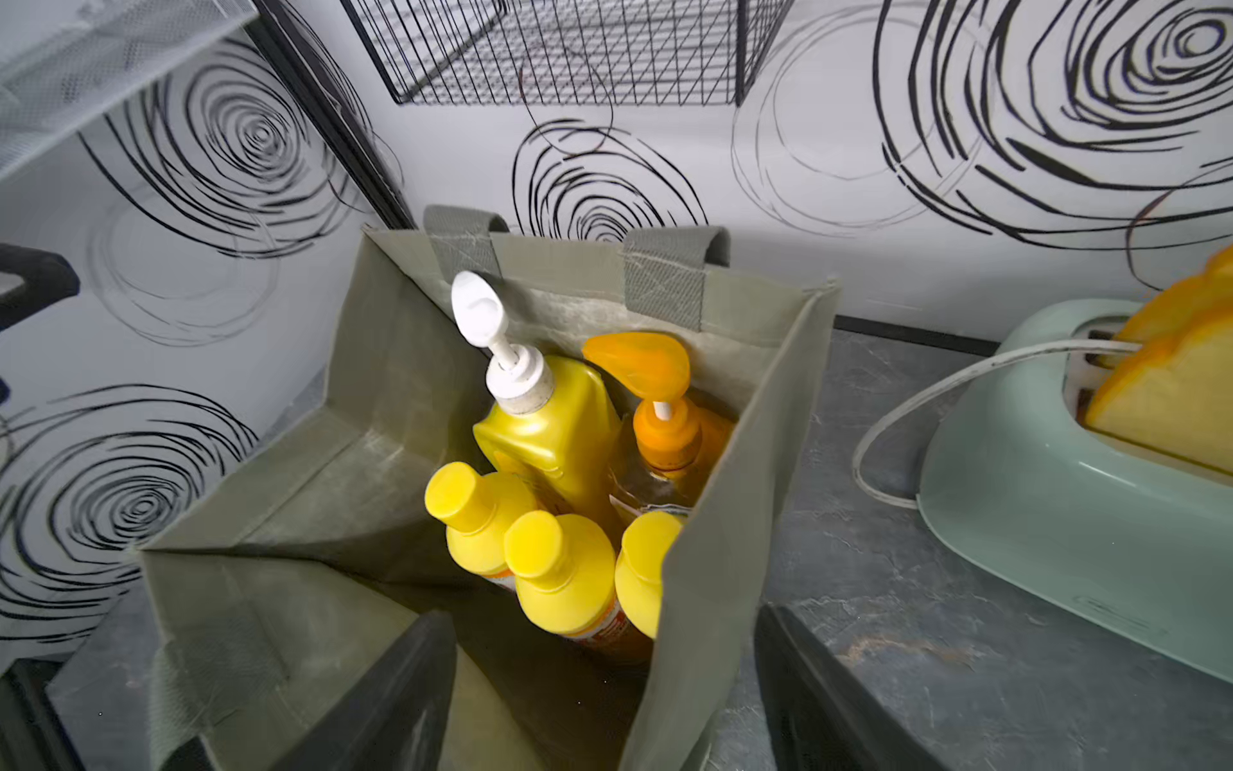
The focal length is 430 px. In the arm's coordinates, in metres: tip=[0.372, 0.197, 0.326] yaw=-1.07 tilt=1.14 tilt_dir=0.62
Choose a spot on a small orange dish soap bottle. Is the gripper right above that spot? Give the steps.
Small orange dish soap bottle: at (670, 445)
Spot straight below the gripper: (703, 713)
Error right in the image ≈ 0.010 m, after correcting for the viewing angle (in raw pixels, the point is left of the landing spot)
Error up in the image ≈ 0.091 m
Image right, in the arm's axes = (cos(yaw), sin(yaw)) = (cos(-1.07), sin(-1.07)) = (0.480, -0.877)
Image up, in the arm's axes = (-sin(yaw), cos(yaw)) = (0.877, 0.480)
Move = error right × image right + error up × image up = 0.010 × (0.480, -0.877) + 0.091 × (0.877, 0.480) = (0.085, 0.035) m
Target = tip + move = (0.372, 0.197) + (0.085, 0.035) = (0.457, 0.232) m
Length of the move = √(0.085² + 0.035²) = 0.092 m
Lined up (within 0.02 m)? 0.092 ≥ 0.02, so no
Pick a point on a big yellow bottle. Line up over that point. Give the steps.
Big yellow bottle: at (546, 435)
Spot straight below the gripper: (703, 713)
Error right in the image ≈ -0.059 m
Error up in the image ≈ 0.110 m
Image right, in the arm's axes = (cos(yaw), sin(yaw)) = (cos(-1.07), sin(-1.07)) = (0.480, -0.877)
Image up, in the arm's axes = (-sin(yaw), cos(yaw)) = (0.877, 0.480)
Move = error right × image right + error up × image up = -0.059 × (0.480, -0.877) + 0.110 × (0.877, 0.480) = (0.068, 0.105) m
Target = tip + move = (0.372, 0.197) + (0.068, 0.105) = (0.440, 0.302) m
Length of the move = √(0.068² + 0.105²) = 0.125 m
Lined up to begin with (within 0.02 m)? 0.125 ≥ 0.02, so no
